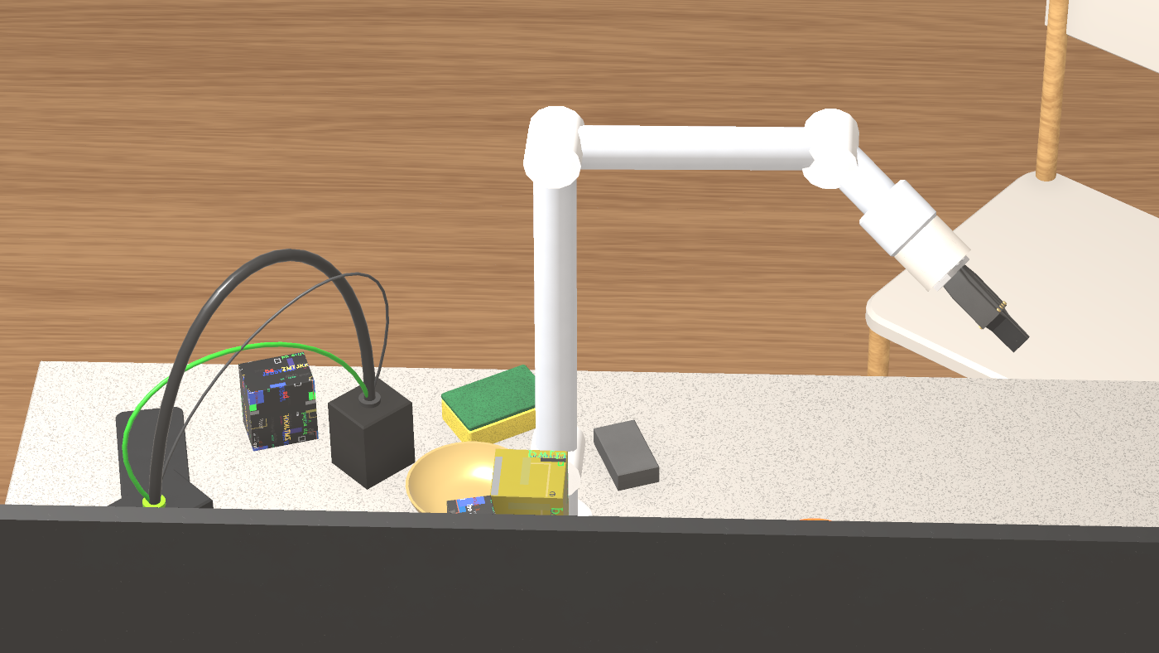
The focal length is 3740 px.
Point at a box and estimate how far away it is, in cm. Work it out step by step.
Position in the image: (278, 401)
Endpoints: (270, 358), (286, 444)
Size in the image = sqrt((286 - 270)^2 + (444 - 358)^2) = 87 px
Real size ≈ 9.4 cm
Depth = focal length * real size / size in the image = 3740 * 9.4 / 87 = 404.1 cm
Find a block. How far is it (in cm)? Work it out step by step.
Position in the image: (626, 455)
Endpoints: (605, 466), (647, 444)
Size in the image = sqrt((647 - 605)^2 + (466 - 444)^2) = 47 px
Real size ≈ 5.2 cm
Depth = focal length * real size / size in the image = 3740 * 5.2 / 47 = 413.8 cm
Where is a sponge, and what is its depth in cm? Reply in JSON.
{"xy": [492, 407], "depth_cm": 398.0}
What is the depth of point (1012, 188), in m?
5.07
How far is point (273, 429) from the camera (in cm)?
397.0
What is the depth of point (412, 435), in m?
3.94
